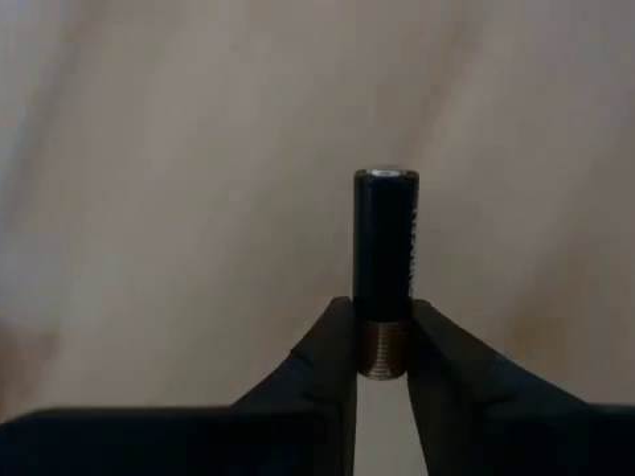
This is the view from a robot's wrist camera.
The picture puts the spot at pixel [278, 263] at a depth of 14.5 centimetres.
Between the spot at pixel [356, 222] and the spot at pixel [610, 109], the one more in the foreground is the spot at pixel [356, 222].
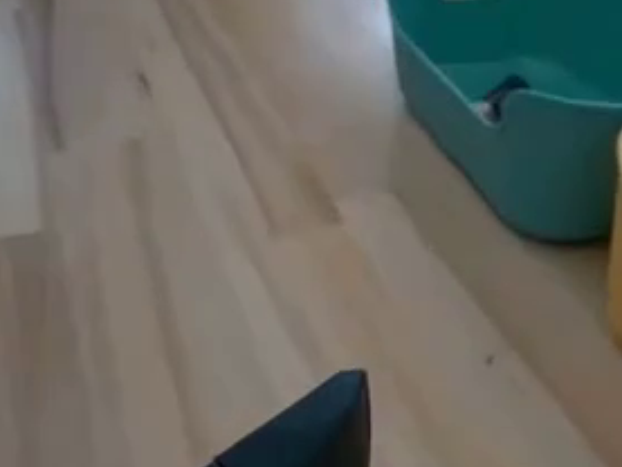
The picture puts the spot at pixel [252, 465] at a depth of 7.6 centimetres.
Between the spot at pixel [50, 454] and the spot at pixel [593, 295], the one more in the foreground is the spot at pixel [50, 454].
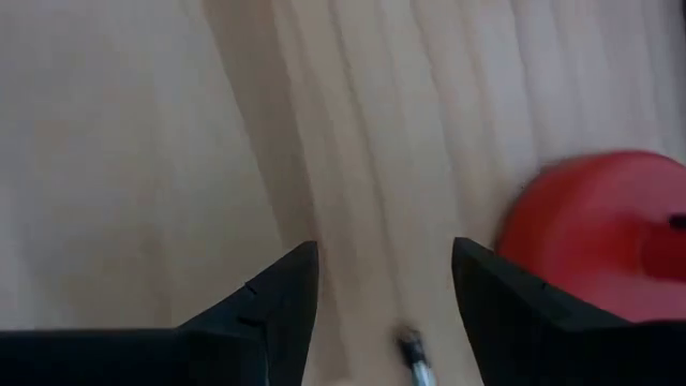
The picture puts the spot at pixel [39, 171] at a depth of 10.4 centimetres.
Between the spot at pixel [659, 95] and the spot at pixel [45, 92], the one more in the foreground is the spot at pixel [45, 92].
